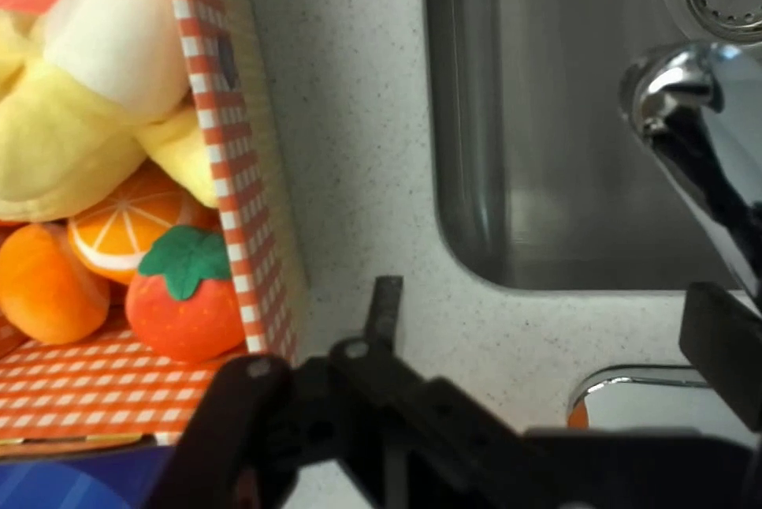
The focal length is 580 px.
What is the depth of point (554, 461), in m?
0.080
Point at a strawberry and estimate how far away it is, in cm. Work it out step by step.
Pixel: (188, 319)
Edges: (165, 232), (193, 362)
Span in the image = sqrt((193 - 165)**2 + (362 - 232)**2) = 133 px
True span ~ 5.2 cm
Depth = focal length * true span / span in the image = 580 * 5.2 / 133 = 22.7 cm
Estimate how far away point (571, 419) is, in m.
0.282
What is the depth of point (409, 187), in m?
0.274
